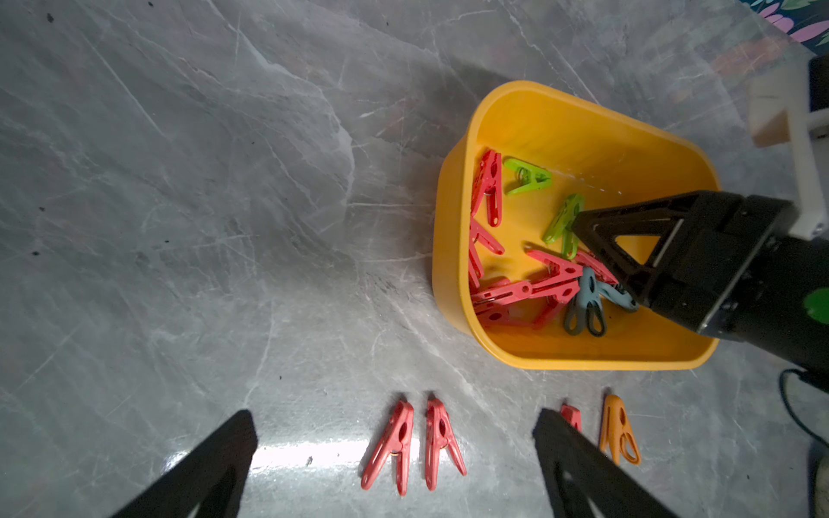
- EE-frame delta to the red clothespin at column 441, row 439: Right 0.03 metres, down 0.11 metres and forward 0.07 metres
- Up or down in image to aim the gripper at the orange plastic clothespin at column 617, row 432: Down
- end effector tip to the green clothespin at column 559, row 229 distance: 0.22 metres
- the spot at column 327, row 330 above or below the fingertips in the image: Above
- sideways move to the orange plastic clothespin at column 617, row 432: Right 0.19 metres
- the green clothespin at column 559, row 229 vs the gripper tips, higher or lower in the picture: Higher
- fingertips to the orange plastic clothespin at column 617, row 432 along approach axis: 0.10 metres
